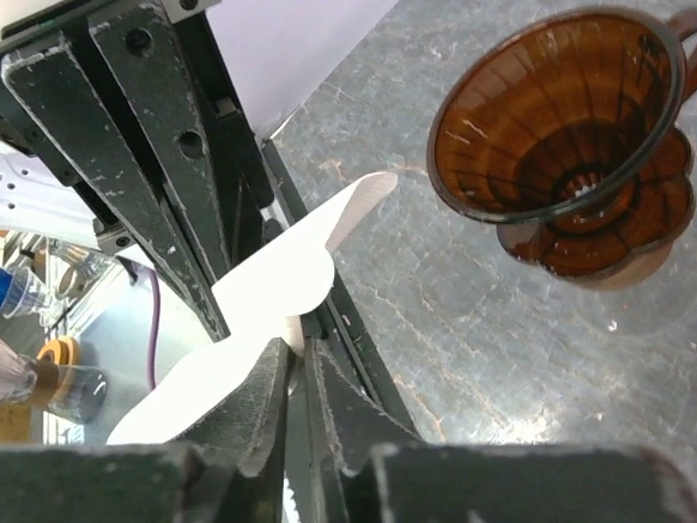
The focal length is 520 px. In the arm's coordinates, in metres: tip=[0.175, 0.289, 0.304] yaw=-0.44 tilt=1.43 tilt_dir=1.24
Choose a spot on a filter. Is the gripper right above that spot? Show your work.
Filter: at (278, 281)
Spot straight below the gripper: (571, 472)
Offset right in the image ≈ 0.003 m
Offset up in the image ≈ 0.016 m
Image right, in the arm's axes = (cos(yaw), sin(yaw)) = (cos(-0.44), sin(-0.44)) = (0.905, -0.426)
Image up, in the arm's axes = (-sin(yaw), cos(yaw)) = (0.426, 0.905)
Move = offset right × image right + offset up × image up = 0.003 × (0.905, -0.426) + 0.016 × (0.426, 0.905) = (0.010, 0.013) m
Target = tip + move = (0.175, 0.289) + (0.010, 0.013) = (0.185, 0.302) m
Distance to move = √(0.010² + 0.013²) = 0.016 m
Lined up (within 0.02 m)? 0.016 < 0.02, so yes
